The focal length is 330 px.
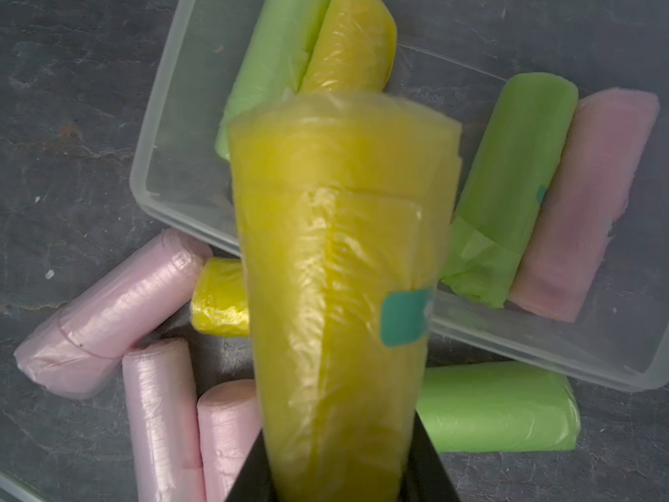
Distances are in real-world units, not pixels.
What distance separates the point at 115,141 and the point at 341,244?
0.29 metres

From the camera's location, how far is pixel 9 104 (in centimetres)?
28.1

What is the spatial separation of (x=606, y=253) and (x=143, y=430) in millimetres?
359

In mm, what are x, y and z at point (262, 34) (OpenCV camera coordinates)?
(-47, -132, 216)

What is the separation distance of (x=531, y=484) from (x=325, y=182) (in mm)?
309

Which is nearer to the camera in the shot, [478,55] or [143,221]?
[478,55]

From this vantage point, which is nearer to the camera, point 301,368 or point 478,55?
point 301,368

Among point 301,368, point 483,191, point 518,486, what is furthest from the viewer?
point 518,486

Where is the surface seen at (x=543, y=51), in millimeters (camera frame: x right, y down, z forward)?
(161, -144, 251)

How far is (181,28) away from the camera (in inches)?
6.98

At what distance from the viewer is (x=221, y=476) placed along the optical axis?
0.23 meters

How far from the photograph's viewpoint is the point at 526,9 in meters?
0.25

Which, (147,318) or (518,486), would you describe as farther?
(518,486)

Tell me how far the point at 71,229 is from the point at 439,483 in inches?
12.85

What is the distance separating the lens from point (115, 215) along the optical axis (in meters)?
0.28

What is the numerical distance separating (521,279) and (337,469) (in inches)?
7.84

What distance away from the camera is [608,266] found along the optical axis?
25.3cm

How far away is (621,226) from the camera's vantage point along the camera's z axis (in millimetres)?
251

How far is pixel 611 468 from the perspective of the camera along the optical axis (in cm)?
25.4

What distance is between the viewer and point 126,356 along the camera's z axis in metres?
0.23

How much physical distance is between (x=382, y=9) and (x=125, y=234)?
252 millimetres

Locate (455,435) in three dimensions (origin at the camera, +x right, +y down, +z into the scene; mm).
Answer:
(81, 114, 220)

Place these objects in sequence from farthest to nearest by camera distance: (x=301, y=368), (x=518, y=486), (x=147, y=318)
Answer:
(x=518, y=486) > (x=147, y=318) > (x=301, y=368)
